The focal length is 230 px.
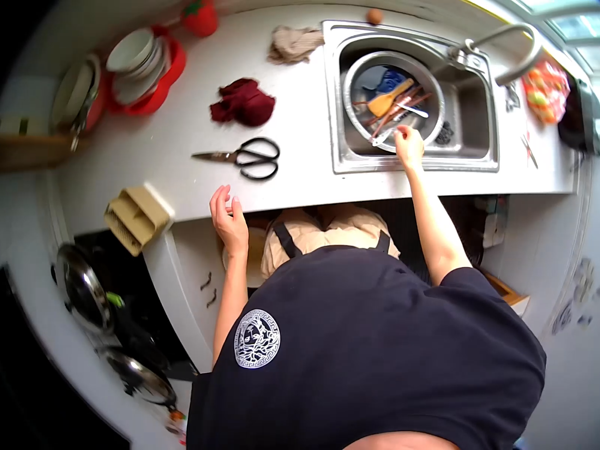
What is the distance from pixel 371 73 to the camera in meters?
0.595

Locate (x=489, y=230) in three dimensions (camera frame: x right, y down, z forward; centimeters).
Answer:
(124.5, 3.4, 114.7)

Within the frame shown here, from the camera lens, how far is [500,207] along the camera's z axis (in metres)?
1.104

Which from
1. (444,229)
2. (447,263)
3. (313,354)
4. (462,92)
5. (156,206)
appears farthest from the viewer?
(462,92)

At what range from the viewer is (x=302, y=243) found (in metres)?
0.475

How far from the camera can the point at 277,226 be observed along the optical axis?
641 millimetres

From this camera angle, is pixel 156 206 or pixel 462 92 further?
pixel 462 92

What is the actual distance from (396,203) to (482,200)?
0.823 m

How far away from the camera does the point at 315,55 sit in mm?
455

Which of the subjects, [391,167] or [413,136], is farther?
[391,167]

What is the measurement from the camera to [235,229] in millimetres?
444

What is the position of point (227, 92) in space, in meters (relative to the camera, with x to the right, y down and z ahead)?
(-0.178, -0.309, 0.462)

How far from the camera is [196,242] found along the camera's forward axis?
1.014 meters

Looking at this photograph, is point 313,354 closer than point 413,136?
Yes

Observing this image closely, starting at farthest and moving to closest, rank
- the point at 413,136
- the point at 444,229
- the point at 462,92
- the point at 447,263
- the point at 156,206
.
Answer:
the point at 462,92, the point at 156,206, the point at 413,136, the point at 444,229, the point at 447,263

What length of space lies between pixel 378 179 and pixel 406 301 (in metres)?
0.420

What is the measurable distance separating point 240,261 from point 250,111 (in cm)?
31.4

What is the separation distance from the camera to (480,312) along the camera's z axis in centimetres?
15.2

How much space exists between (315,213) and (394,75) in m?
0.535

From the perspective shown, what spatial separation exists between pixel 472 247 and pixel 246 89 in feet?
5.699

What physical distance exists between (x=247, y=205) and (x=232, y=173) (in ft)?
0.292

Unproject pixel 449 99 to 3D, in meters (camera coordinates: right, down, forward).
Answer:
(0.545, -0.482, 0.640)

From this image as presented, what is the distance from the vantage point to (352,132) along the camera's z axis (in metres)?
0.727
